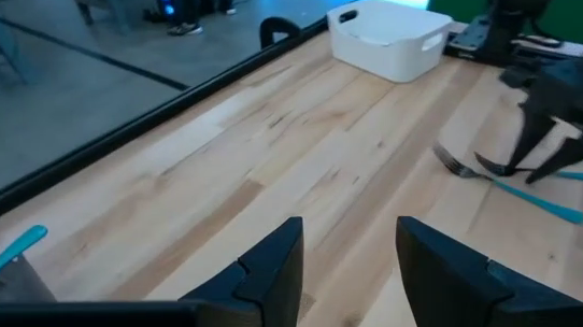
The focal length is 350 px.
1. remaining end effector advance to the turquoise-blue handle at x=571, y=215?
Approximately 0.247 meters
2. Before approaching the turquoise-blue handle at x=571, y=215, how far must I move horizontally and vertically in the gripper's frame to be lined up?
Right by 0.269 meters, then down by 0.120 meters
